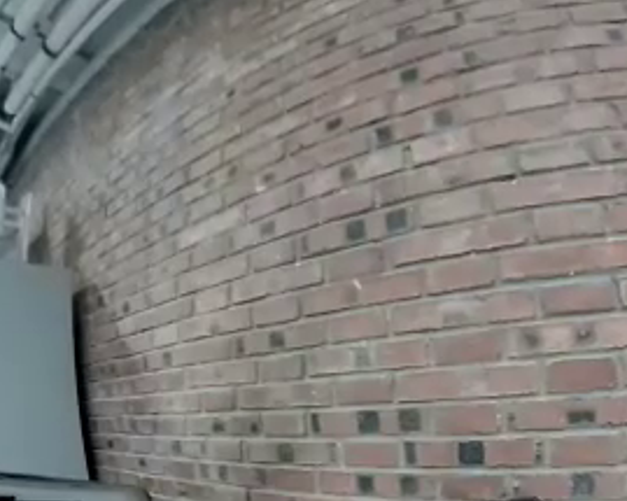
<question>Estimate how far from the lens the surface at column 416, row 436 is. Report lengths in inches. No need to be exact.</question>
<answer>~20 inches</answer>
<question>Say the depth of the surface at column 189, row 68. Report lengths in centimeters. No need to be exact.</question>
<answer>~108 centimeters</answer>
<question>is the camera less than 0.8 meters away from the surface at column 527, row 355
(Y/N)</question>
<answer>Y</answer>
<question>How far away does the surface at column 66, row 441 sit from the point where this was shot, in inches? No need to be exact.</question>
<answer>~34 inches</answer>
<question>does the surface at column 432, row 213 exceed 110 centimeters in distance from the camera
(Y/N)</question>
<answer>N</answer>
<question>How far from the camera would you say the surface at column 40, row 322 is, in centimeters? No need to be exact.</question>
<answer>~93 centimeters</answer>
